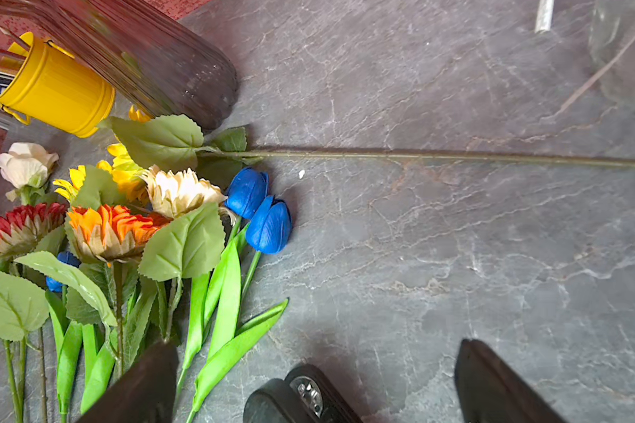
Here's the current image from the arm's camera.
> In which direction and by how much should the end effector translate sideways to align with the tulip stem @ x=578, y=161? Use cm.
16.4 cm right.
> Suppose you drive the end effector forward by 6.5 cm. Would you still come up short of the tulip stem @ x=578, y=161? Answer yes or no.
Yes.
